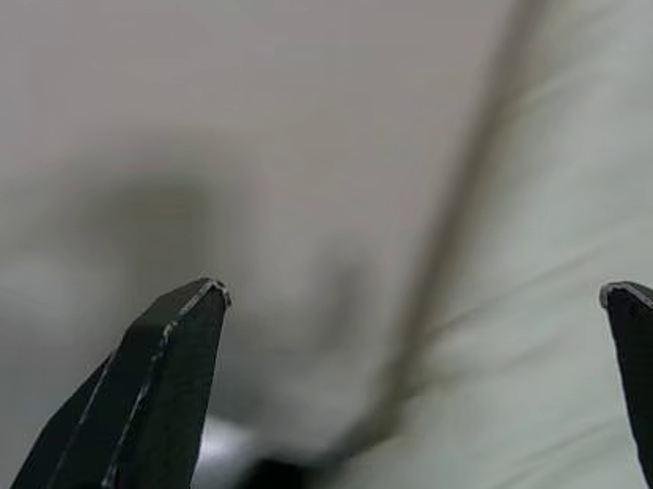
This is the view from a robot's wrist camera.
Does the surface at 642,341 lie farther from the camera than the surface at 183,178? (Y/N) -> N.
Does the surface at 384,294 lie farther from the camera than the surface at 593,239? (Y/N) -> Y.
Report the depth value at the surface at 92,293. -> Around 0.252 m.
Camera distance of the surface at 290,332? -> Around 0.271 m.
